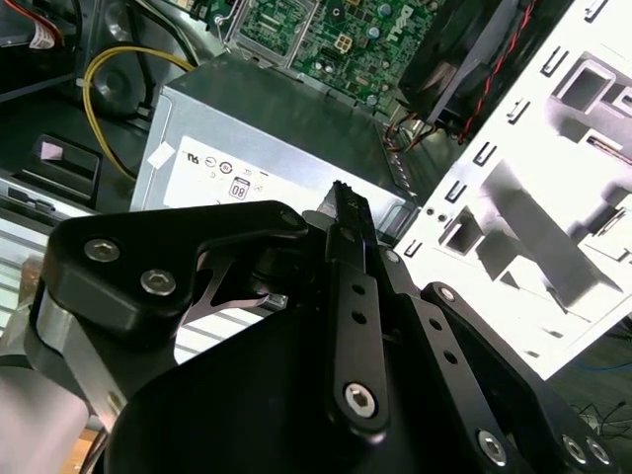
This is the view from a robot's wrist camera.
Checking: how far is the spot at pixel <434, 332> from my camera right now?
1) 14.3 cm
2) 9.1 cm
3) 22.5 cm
2

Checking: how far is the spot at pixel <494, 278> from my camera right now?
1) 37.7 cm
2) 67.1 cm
1

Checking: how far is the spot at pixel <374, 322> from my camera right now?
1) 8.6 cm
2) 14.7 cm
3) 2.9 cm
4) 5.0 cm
1

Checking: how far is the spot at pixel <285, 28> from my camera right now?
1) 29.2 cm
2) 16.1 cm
1

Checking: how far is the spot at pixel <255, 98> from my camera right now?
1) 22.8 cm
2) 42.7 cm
1

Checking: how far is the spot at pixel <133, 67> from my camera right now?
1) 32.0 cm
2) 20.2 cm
1

